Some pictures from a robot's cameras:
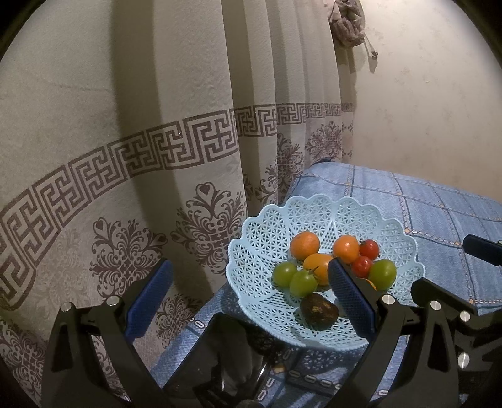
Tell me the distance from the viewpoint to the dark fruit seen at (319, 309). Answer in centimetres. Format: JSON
{"result_cm": 14.5}
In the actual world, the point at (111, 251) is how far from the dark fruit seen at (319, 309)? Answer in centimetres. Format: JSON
{"result_cm": 22.4}
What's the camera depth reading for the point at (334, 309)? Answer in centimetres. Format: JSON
{"result_cm": 15.1}
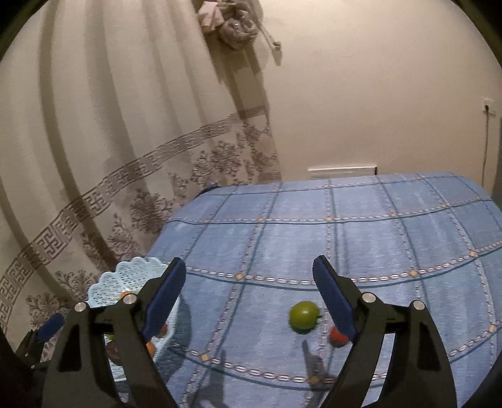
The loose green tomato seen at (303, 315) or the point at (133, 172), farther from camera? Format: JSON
{"result": "point at (133, 172)"}
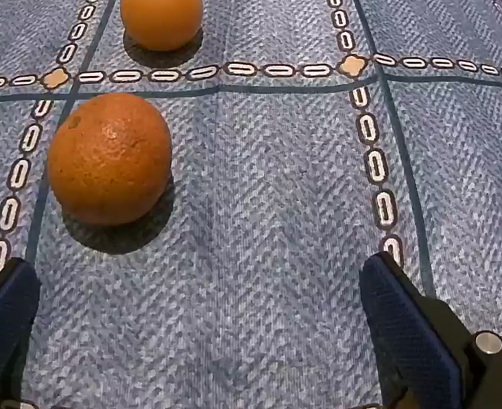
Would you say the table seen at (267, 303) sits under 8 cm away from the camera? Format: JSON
{"result": false}
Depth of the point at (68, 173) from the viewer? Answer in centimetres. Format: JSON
{"result_cm": 9.8}
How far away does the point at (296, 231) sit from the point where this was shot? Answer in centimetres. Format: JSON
{"result_cm": 12.5}
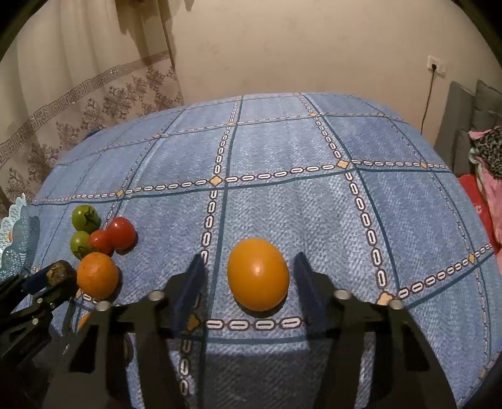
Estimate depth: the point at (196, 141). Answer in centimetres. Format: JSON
{"result_cm": 24.9}
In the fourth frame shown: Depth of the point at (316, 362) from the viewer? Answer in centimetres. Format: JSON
{"result_cm": 8.0}
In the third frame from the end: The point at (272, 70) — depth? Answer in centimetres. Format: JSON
{"result_cm": 83.4}
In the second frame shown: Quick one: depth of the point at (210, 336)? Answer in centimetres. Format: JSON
{"result_cm": 20.1}
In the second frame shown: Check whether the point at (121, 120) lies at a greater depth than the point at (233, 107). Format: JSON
{"result": false}
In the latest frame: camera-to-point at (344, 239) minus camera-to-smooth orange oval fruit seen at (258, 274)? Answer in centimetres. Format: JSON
{"result_cm": 3.2}
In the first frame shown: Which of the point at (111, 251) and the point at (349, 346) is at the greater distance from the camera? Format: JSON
{"result": "point at (111, 251)"}
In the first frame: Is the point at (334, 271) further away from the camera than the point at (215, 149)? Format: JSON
{"result": false}
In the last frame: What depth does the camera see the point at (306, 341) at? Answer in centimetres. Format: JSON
{"result_cm": 9.1}
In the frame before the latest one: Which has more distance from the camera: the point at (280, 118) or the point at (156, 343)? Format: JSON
{"result": "point at (280, 118)"}
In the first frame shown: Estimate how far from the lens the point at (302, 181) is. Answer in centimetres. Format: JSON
{"result_cm": 42.4}
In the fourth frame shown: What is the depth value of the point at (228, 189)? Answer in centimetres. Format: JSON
{"result_cm": 18.0}
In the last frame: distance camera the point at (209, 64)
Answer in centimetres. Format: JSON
{"result_cm": 78.1}
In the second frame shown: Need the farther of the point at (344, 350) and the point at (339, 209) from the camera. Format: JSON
{"result": "point at (339, 209)"}
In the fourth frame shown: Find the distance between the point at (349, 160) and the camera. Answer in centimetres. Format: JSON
{"result_cm": 17.7}
